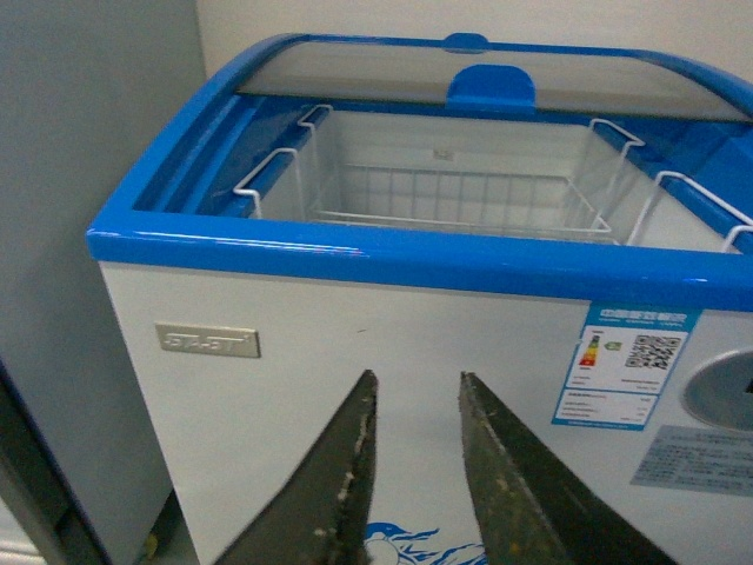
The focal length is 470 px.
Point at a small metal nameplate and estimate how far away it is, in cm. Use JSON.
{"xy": [231, 341], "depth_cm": 30.4}
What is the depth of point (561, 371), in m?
0.295
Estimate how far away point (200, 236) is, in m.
0.268
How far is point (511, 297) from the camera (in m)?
0.271
